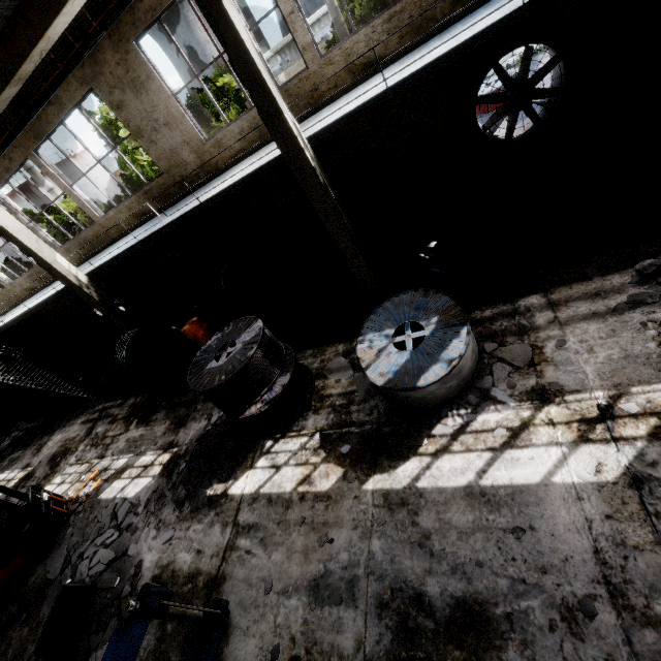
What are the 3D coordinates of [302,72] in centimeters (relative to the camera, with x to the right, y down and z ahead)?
(-72, -656, 841)

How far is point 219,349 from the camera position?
25.2 feet

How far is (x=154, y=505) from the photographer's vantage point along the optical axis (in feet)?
25.7

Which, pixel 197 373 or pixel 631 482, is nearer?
pixel 631 482

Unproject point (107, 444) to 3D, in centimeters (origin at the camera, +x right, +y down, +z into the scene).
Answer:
(-739, 379, 1098)

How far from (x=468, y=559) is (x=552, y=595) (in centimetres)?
89

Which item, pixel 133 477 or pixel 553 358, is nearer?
pixel 553 358

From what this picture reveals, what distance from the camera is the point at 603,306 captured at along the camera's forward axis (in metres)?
5.56

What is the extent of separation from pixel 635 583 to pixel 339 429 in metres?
4.42

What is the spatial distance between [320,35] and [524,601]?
233 ft

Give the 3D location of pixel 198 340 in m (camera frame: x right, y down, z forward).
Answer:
(-3.61, 0.27, 9.06)

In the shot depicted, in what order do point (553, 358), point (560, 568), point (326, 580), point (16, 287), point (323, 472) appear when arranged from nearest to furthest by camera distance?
point (560, 568) < point (326, 580) < point (553, 358) < point (323, 472) < point (16, 287)

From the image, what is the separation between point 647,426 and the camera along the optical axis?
421 centimetres

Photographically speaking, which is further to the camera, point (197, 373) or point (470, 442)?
point (197, 373)

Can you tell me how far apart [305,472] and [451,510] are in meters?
2.76

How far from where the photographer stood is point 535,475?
4449 mm

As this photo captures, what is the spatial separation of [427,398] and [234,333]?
4.57m

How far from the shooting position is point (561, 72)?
24.8 feet

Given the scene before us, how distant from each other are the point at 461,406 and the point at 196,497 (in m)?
5.89

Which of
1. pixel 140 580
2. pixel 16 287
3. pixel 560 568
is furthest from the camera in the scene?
pixel 16 287

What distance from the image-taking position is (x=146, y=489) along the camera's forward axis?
8406mm

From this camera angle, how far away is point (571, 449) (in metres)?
4.44

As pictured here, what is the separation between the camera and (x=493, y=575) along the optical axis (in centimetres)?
399
